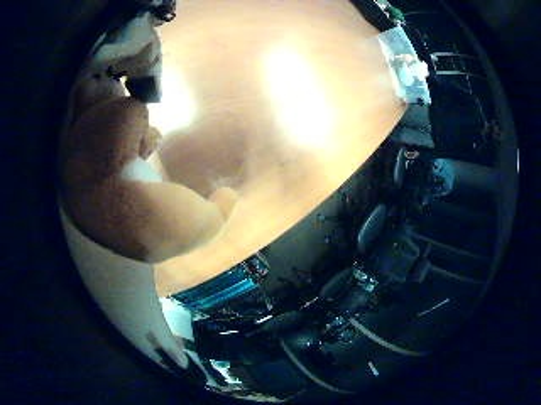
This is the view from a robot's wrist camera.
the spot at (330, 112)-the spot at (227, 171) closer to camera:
The spot at (227, 171).
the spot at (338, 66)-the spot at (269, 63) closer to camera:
The spot at (269, 63).
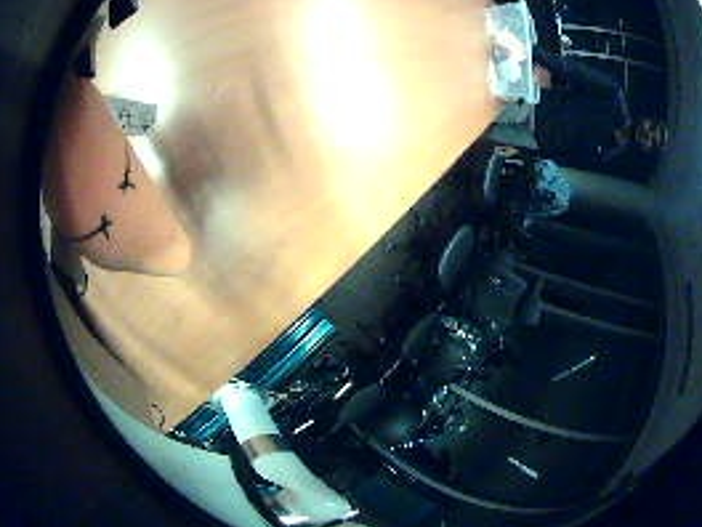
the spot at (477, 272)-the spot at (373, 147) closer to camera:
The spot at (373, 147).
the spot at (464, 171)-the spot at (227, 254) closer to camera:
The spot at (227, 254).
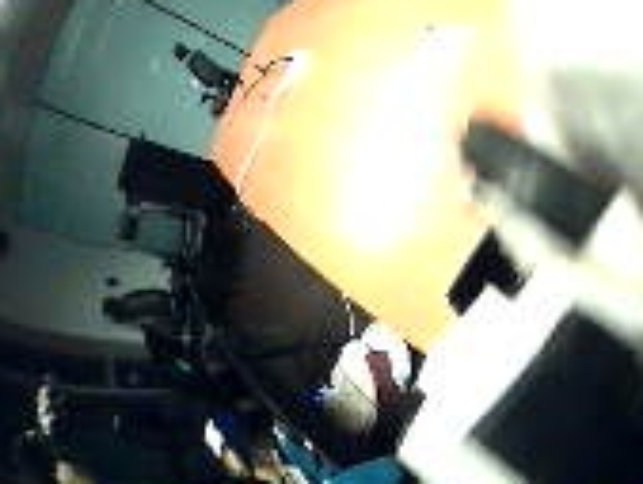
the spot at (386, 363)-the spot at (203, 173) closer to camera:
The spot at (386, 363).
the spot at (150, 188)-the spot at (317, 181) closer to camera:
The spot at (317, 181).
